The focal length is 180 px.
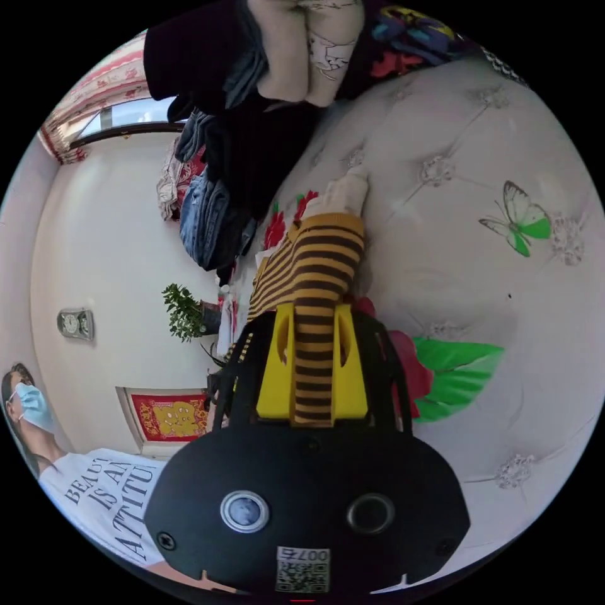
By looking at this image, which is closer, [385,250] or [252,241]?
[385,250]

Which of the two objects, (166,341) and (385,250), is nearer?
(385,250)

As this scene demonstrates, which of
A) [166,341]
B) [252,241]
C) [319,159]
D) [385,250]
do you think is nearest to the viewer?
[385,250]

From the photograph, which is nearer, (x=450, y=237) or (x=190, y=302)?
(x=450, y=237)

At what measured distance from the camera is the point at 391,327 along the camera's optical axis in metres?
0.15

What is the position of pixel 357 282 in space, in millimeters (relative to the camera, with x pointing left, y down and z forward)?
(-59, -28, 187)

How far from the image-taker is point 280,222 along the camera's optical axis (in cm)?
41.5

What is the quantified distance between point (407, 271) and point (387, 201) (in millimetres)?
79

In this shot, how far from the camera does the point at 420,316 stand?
12.2 cm

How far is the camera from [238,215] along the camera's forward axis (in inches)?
21.53

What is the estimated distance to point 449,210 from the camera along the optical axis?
97 mm

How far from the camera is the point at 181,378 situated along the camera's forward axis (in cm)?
146.6

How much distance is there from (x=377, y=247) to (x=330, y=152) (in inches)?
8.92

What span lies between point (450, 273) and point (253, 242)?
2.210ft

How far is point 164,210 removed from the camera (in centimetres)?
105.1

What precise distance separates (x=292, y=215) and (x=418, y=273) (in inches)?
12.01

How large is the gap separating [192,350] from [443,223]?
1.93m

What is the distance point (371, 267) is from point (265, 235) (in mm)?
437

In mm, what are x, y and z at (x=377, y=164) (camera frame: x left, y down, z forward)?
(-87, -169, 156)

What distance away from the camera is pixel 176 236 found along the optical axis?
1.30 metres

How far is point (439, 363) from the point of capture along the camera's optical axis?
10.4 centimetres

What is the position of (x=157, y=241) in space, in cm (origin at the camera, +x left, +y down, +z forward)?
(135.1, -61.2, 122.5)

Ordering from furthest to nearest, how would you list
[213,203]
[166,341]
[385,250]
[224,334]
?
[166,341], [224,334], [213,203], [385,250]
